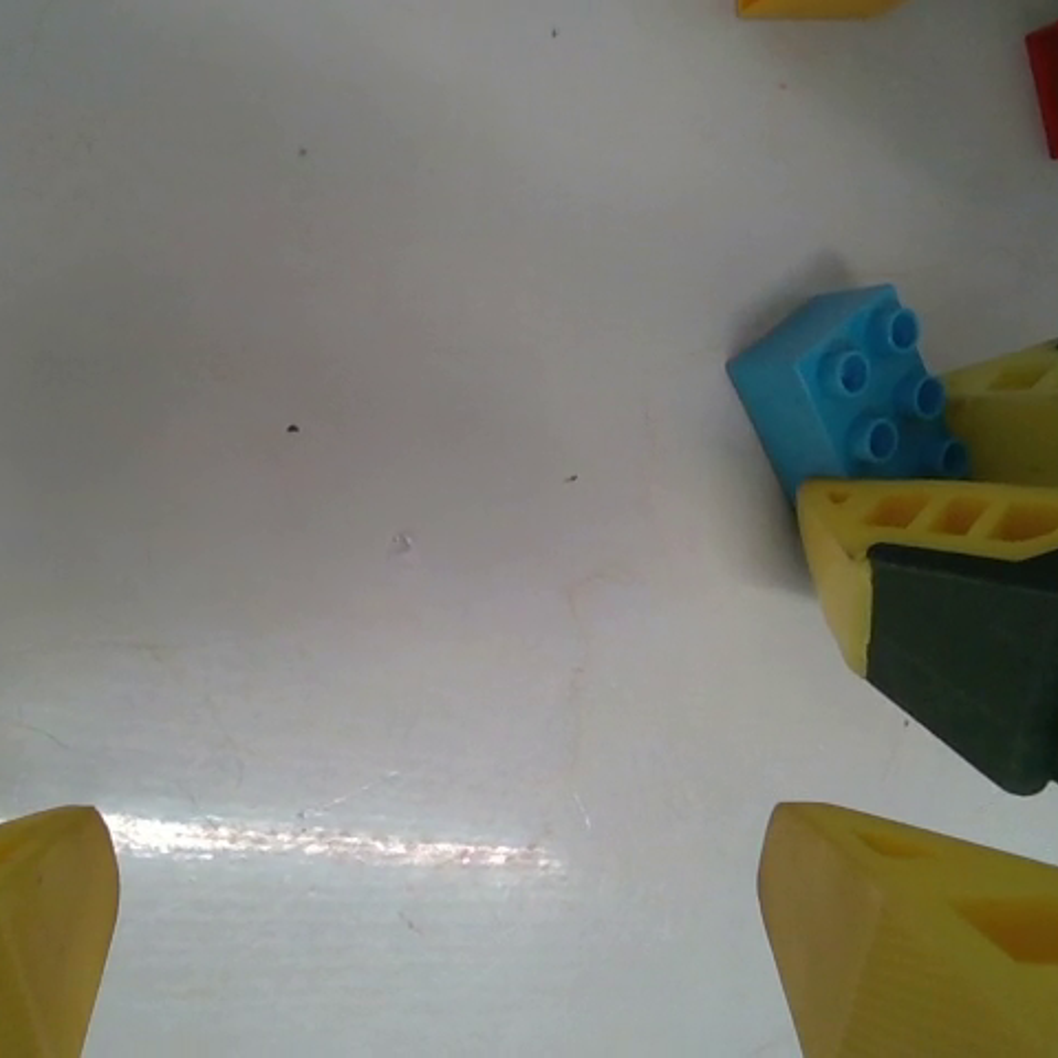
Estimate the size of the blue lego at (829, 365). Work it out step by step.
Physical size ≈ 4.1 cm
Edges: (806, 303), (872, 476)
Size in pixels = √((872 − 806)² + (476 − 303)²) = 185 px
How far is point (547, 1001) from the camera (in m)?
0.192
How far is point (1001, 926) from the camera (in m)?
0.070
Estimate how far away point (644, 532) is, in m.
0.187
